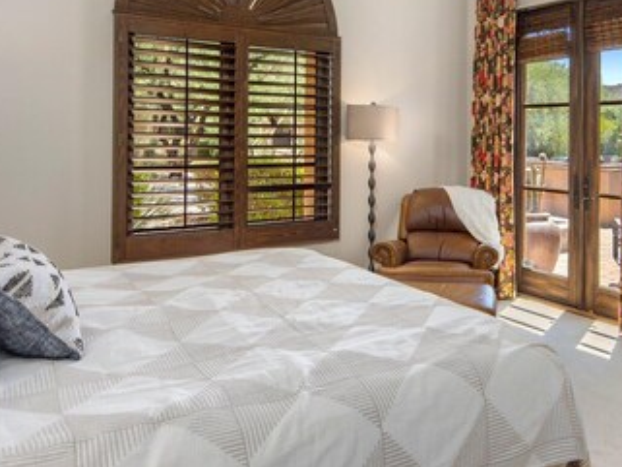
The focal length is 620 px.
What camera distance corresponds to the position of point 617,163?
4100 millimetres

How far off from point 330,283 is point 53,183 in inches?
86.3

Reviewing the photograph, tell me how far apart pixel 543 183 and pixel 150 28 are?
304cm

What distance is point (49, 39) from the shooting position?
3.85 m

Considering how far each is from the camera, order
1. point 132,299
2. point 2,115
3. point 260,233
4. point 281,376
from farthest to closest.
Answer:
point 260,233 > point 2,115 > point 132,299 > point 281,376

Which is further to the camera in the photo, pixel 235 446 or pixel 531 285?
pixel 531 285

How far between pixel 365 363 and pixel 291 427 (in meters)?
0.31

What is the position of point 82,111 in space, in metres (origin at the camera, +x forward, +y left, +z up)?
(3.97, 1.32, 0.73)

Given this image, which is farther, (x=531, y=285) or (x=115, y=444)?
(x=531, y=285)

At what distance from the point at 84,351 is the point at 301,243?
114 inches

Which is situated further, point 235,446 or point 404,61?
point 404,61

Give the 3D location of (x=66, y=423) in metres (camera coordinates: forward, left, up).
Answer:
(1.37, 0.47, -0.37)

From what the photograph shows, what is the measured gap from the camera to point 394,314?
6.63ft

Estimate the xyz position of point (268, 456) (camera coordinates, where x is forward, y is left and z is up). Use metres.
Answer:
(1.30, 0.08, -0.44)

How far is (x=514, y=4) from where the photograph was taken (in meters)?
4.69

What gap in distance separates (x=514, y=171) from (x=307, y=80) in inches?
71.8

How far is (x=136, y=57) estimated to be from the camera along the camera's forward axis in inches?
158

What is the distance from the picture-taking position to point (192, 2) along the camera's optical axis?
4.13m

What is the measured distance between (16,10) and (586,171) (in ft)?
12.4

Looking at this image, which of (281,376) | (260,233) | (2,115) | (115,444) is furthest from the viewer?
(260,233)

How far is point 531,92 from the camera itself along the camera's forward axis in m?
4.78

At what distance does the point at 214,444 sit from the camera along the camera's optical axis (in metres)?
1.29

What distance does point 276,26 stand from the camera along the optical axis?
4.40 meters
